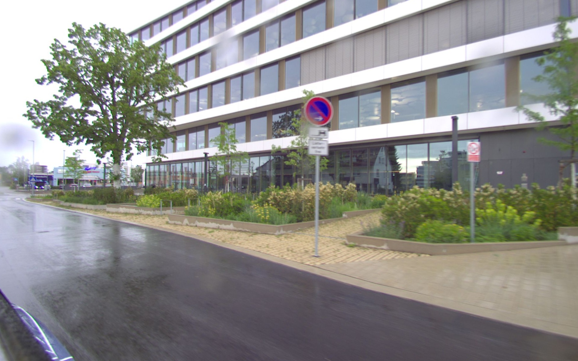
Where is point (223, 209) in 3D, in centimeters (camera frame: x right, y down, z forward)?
(-271, 116, 1272)

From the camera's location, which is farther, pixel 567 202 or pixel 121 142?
pixel 121 142

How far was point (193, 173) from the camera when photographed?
42.1 meters

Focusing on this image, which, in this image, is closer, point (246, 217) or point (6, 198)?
point (246, 217)

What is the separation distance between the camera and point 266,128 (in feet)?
108

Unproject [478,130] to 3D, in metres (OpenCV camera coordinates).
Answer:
(12.44, -3.20, 20.32)

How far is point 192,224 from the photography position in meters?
11.5

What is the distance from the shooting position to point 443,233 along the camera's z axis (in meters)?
6.77

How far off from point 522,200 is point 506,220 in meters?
1.25

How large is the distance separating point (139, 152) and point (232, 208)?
1665cm

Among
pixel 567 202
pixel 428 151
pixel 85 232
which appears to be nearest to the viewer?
pixel 567 202

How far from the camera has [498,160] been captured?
20435 mm

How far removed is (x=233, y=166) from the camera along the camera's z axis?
24313mm

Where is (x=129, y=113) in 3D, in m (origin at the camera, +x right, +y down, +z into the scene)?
(-12.25, -4.96, 23.29)

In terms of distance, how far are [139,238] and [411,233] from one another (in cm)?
1446

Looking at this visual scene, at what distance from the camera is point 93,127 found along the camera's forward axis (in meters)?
24.2

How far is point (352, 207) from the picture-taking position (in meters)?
16.0

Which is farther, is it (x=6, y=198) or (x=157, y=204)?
(x=6, y=198)

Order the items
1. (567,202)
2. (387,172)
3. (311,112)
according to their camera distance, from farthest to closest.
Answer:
(387,172) > (567,202) > (311,112)

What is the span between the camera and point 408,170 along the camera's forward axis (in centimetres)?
820

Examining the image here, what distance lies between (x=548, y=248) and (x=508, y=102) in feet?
53.1

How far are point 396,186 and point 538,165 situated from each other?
16458 millimetres

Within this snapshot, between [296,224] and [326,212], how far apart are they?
4.88ft
